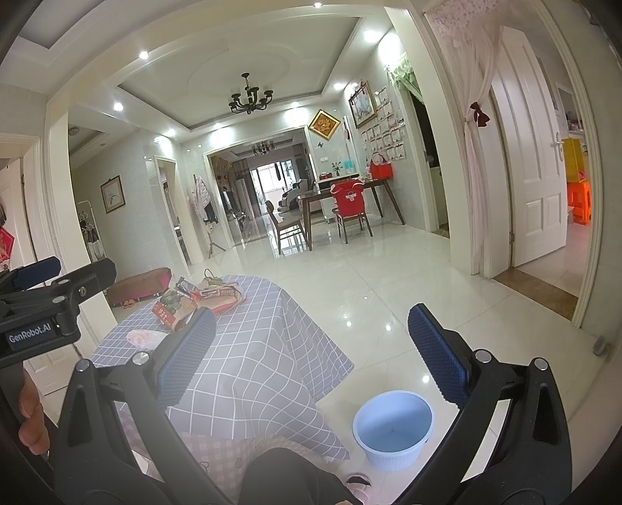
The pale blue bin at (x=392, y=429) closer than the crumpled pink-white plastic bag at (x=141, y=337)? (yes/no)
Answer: no
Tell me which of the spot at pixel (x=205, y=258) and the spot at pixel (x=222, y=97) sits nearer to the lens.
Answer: the spot at pixel (x=222, y=97)
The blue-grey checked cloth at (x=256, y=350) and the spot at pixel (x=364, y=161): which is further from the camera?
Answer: the spot at pixel (x=364, y=161)
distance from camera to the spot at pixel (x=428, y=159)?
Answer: roughly 261cm
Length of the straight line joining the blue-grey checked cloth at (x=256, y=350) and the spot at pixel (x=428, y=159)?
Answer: roughly 297cm
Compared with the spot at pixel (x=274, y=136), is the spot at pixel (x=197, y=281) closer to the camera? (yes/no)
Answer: yes
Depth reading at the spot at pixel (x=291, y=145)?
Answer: roughly 509cm
